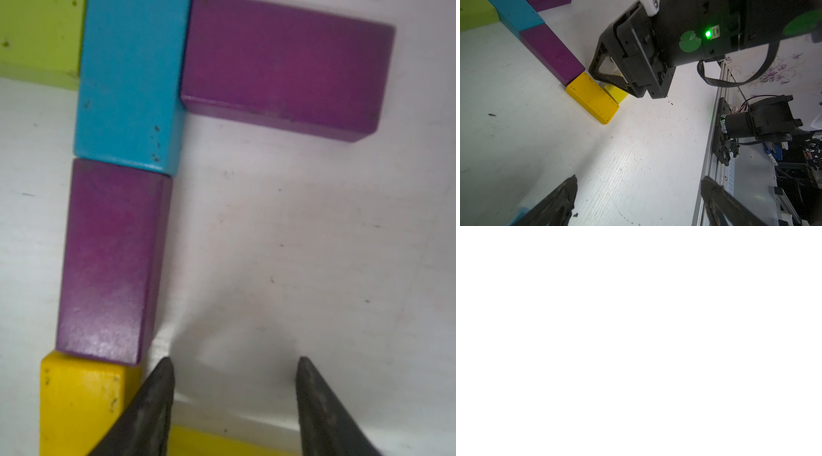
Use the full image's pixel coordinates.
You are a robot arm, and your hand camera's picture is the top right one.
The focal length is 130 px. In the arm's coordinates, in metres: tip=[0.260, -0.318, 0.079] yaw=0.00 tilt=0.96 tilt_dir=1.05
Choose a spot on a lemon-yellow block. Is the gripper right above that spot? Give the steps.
Lemon-yellow block: pixel (616, 92)
Spot straight below the gripper: (603, 173)
Gap right in the picture ≈ 0.003 m
Gap up in the picture ≈ 0.096 m
Picture right, in the arm's axes = (cos(yaw), sin(yaw)) = (cos(0.00), sin(0.00)) = (1.000, 0.000)
Picture up, in the arm's axes = (-sin(yaw), cos(yaw)) = (0.000, 1.000)
Move = gap right × picture right + gap up × picture up = 0.003 × (1.000, 0.000) + 0.096 × (0.000, 1.000) = (0.003, 0.096) m
New position = tip + move = (0.260, -0.318) + (0.003, 0.096) = (0.263, -0.222) m
Distance to move = √(0.003² + 0.096²) = 0.096 m
Lined up (within 0.02 m)? 0.096 ≥ 0.02, so no
